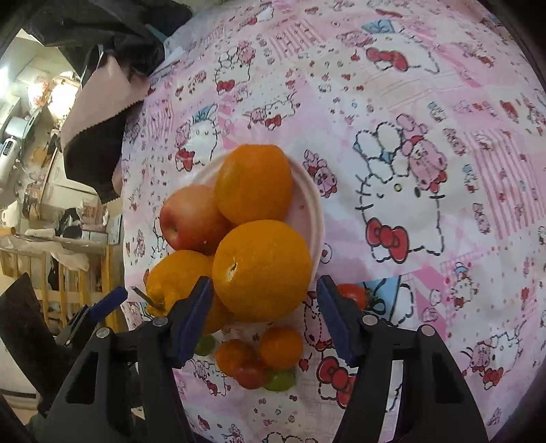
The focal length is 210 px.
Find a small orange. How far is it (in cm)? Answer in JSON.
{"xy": [253, 188], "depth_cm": 17.0}
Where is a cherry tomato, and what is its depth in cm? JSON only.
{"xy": [351, 291], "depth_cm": 15.3}
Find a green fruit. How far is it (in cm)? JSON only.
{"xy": [281, 380], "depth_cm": 16.5}
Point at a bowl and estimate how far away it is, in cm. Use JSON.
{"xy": [306, 217], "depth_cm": 19.2}
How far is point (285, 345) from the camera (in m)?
0.162
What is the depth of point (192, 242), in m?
0.197
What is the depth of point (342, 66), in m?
0.195
